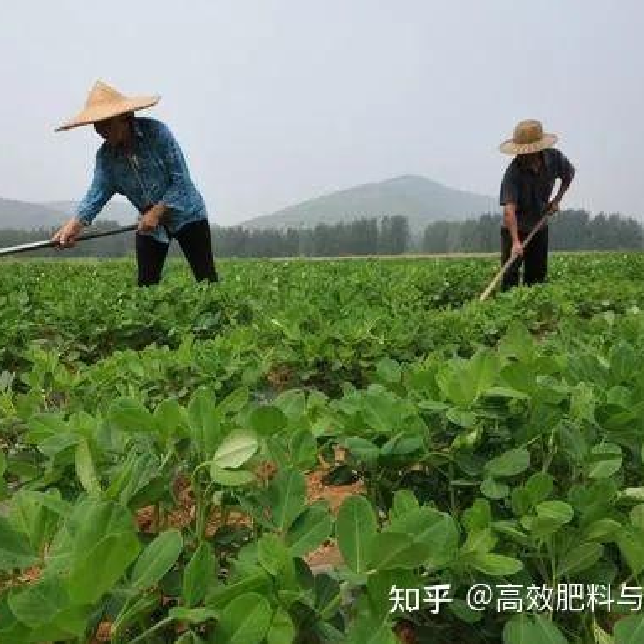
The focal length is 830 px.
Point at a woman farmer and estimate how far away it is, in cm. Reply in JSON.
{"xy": [143, 185], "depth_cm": 328.1}
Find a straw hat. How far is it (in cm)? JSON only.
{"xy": [108, 106], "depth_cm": 311.3}
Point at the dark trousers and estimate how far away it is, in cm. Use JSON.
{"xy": [186, 244], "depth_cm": 342.4}
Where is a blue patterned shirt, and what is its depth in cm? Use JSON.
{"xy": [146, 180], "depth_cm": 327.9}
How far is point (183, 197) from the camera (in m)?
3.281
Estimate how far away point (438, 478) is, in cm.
126.7
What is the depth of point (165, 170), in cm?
328.7
